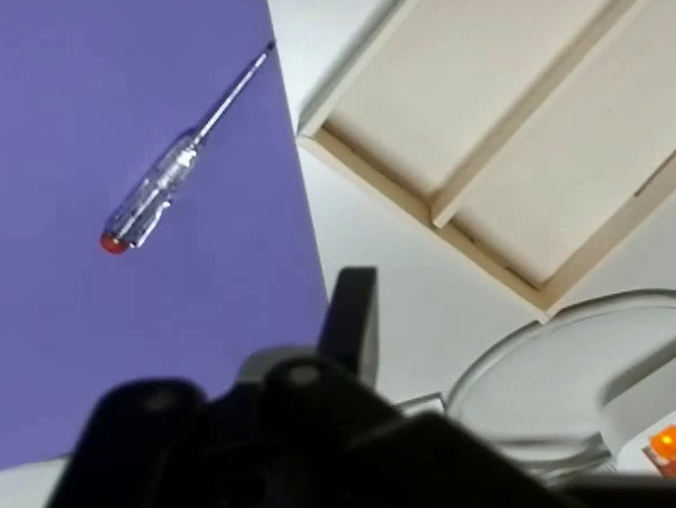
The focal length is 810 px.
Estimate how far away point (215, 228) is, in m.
0.447
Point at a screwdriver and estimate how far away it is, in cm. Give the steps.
Pixel: (138, 215)
Edge pixels: (109, 251), (275, 44)
Apparent size = sqrt((275 - 109)**2 + (251 - 44)**2) = 265 px
True size ~ 14.5 cm
Distance from the camera = focal length * true size / apparent size = 810 * 14.5 / 265 = 44.3 cm
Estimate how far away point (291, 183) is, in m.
0.441
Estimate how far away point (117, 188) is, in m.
0.430
